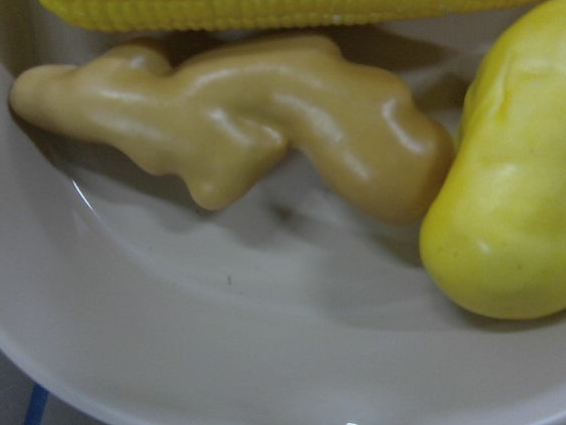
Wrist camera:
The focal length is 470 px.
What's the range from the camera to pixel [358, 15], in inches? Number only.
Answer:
5.1
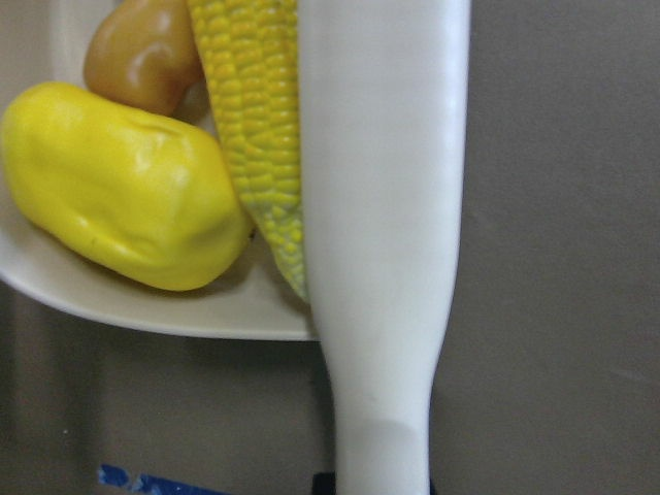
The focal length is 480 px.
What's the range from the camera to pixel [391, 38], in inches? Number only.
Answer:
4.5
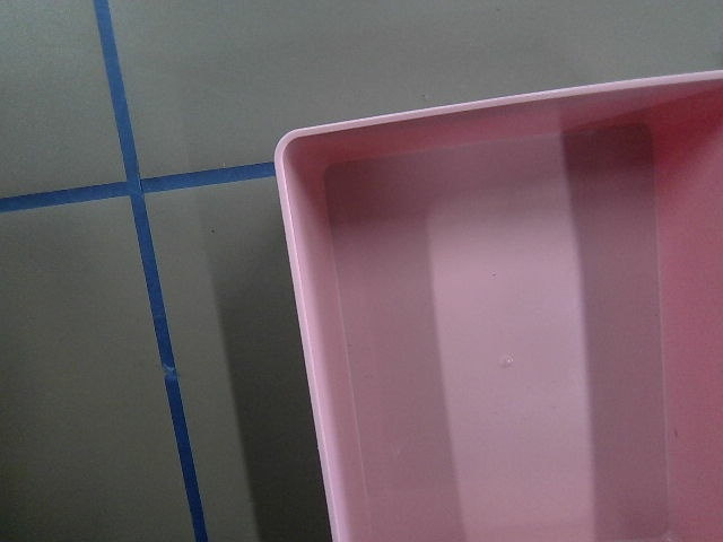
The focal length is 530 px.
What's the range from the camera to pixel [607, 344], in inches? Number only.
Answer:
14.5
